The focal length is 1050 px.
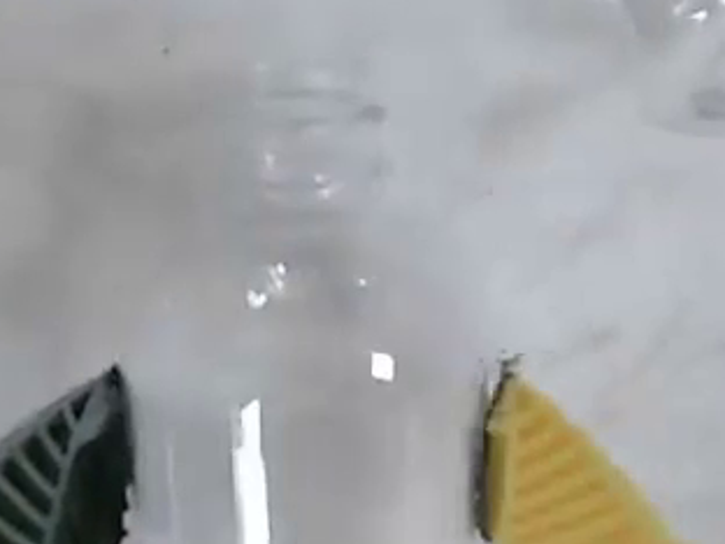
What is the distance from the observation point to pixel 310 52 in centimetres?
12.8

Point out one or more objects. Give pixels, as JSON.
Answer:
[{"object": "clear bottle", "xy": [293, 384]}]

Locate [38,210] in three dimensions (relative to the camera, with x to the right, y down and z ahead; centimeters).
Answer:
(-4.0, -0.8, 12.8)

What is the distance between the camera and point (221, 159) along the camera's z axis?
0.130m

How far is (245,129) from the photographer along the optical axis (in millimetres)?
129

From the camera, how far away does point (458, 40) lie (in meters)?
0.132

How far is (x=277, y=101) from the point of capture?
129mm

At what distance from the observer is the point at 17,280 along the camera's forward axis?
0.428 ft

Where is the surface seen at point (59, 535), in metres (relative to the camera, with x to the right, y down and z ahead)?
(-0.029, 0.025, 0.099)

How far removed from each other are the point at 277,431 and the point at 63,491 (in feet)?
0.128

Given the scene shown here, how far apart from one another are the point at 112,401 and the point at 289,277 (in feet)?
0.091

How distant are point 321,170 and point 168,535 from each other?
53 millimetres

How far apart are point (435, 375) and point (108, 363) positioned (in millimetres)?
43

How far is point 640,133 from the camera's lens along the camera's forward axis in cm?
14.1

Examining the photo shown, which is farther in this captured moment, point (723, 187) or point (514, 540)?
point (723, 187)

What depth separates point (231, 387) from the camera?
13.5 centimetres

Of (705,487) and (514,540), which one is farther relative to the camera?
(705,487)
